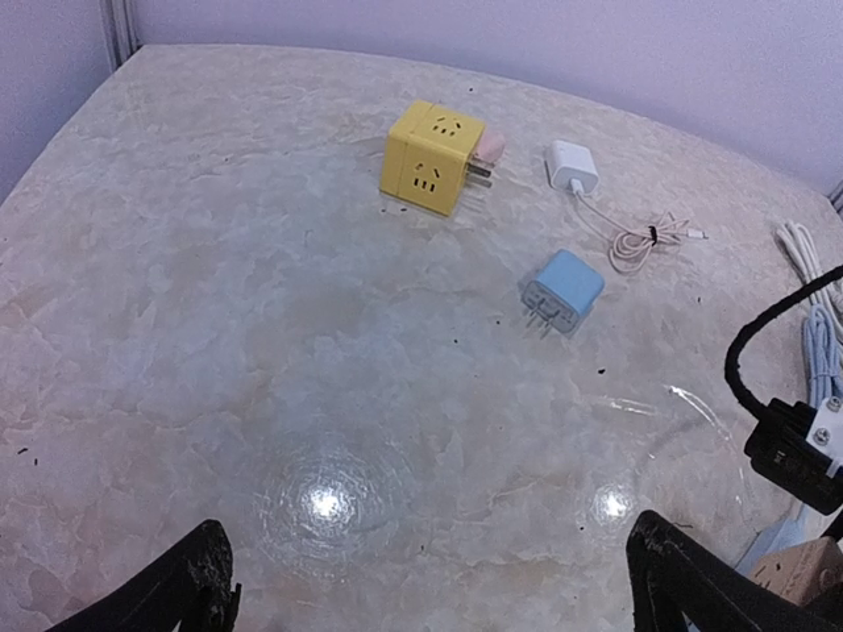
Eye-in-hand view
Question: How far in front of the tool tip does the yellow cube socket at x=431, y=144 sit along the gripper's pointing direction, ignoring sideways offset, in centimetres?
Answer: 26.2

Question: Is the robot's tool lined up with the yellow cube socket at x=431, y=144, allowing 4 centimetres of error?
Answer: no

